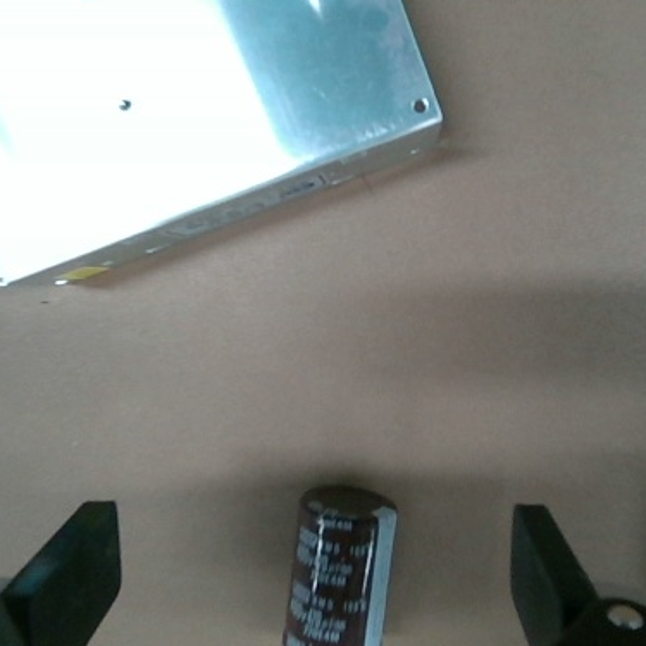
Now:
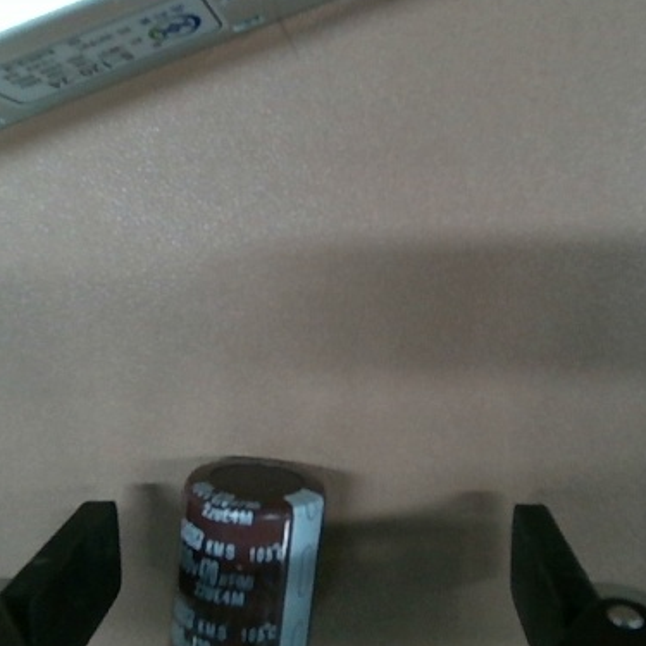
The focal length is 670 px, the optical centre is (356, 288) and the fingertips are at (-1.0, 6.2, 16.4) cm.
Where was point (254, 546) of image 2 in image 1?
[352, 544]
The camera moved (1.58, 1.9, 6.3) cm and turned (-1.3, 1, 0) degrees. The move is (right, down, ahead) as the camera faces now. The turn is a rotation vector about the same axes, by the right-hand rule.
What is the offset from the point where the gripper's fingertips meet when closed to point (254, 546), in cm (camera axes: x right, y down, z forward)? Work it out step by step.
Same point in image 1: (352, 544)
Lens distortion: small
With the camera's turn undone = (352, 544) rotated by (1.3, -1, 0) degrees = (340, 527)
Parallax in x = 340 - 254 = 86 px
Pixels from centre = 340 - 356 = -16 px
Depth = (focal length * move right - pixels from centre * move ahead) / parallax = (670 * 1.58 - (-16) * 6.3) / 86 = (1058.6 - (-100.8)) / 86 = 1159.4 / 86 = 13.5 cm
Right of the camera = (x - centre x) * depth / focal length = (254 - 356) * 13.5 / 670 = -2.1 cm
Down from the camera = (y - centre y) * depth / focal length = (546 - 288) * 13.5 / 670 = 5.2 cm
Offset = (right, down, depth) - fingertips = (-2.1, 5.2, 13.5) - (-1.0, 6.2, 16.4) = (-1.1, -1.0, -2.9) cm
Between the fingers? maybe
